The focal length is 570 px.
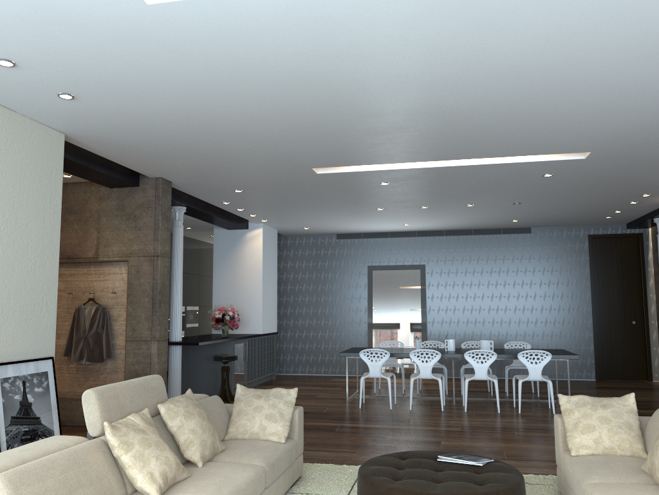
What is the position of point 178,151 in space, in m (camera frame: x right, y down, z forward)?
(-1.55, -0.98, 5.86)

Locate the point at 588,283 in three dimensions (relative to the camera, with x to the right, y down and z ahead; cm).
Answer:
(505, 71, 1113)

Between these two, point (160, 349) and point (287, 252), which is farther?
point (287, 252)

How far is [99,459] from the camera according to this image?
2985mm

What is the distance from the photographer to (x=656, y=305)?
10.8m

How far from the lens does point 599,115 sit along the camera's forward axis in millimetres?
4814

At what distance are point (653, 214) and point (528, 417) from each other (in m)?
4.62

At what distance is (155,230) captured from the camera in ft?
22.7

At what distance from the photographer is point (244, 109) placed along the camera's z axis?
4.63 meters

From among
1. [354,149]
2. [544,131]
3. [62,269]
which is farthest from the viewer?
[62,269]

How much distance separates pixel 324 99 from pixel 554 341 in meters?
8.59

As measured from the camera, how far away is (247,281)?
1068 centimetres

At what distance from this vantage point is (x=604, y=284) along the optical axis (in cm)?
1115

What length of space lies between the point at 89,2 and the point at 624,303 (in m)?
10.9

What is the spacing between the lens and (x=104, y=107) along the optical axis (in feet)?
15.0

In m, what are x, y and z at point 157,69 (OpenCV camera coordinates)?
(-1.16, -1.20, 3.85)

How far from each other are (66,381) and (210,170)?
126 inches

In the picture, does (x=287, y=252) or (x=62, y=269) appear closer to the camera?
(x=62, y=269)

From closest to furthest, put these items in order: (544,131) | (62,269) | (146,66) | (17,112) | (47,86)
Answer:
(146,66) < (47,86) < (17,112) < (544,131) < (62,269)

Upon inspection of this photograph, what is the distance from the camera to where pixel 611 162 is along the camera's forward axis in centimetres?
637

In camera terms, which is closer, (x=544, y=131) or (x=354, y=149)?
(x=544, y=131)

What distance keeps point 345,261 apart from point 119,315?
5.96 m

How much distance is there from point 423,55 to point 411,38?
0.26 meters
